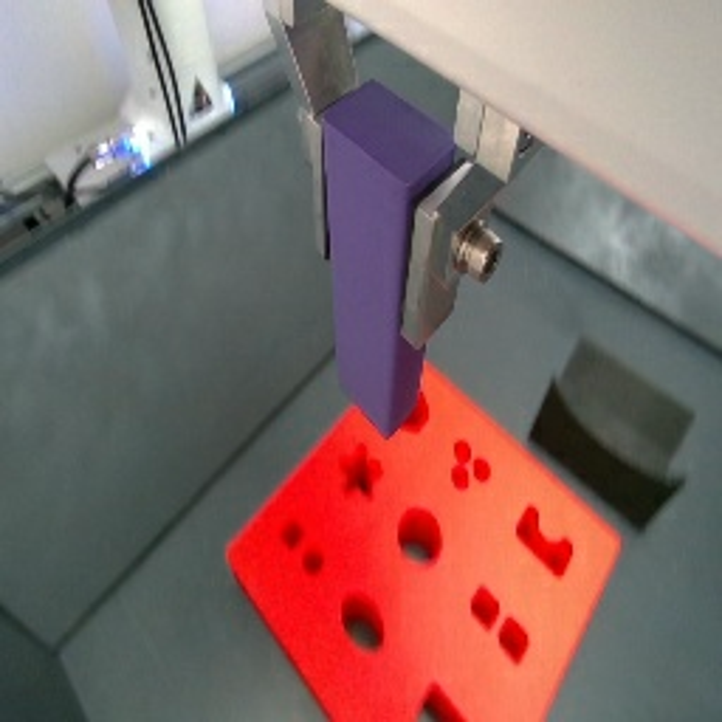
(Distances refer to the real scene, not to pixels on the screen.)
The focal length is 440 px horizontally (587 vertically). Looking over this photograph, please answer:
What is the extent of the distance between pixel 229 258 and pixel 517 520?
1.066ft

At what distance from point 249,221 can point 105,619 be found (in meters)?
0.306

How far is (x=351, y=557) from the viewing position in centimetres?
35.2

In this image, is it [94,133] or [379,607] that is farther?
[94,133]

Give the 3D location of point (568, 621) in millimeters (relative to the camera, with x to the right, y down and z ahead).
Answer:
(162, 145, 328)

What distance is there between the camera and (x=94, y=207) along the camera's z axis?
37.7 cm

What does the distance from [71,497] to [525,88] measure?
16.30 inches

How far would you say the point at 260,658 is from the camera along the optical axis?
1.188ft

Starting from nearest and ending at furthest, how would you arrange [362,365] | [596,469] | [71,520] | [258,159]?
[362,365], [71,520], [596,469], [258,159]

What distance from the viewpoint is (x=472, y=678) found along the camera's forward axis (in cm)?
31.0

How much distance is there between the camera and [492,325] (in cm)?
53.8

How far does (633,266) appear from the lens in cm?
55.0

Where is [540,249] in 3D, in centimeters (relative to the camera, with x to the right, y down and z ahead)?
(25.8, -11.8, 60.5)

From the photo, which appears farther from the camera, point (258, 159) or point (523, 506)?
point (258, 159)

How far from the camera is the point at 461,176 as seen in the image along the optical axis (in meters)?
0.114

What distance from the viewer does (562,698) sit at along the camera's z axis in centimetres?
34.8

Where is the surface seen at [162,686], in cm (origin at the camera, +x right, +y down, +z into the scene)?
(-15.3, 19.5, 35.2)

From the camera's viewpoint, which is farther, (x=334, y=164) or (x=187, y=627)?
(x=187, y=627)

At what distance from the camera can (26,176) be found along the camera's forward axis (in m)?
0.685

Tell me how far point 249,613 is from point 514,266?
45.3 centimetres

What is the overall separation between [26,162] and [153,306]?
0.493 meters

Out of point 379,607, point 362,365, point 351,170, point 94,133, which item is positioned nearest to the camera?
point 351,170

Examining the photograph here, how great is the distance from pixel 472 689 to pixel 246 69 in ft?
2.925
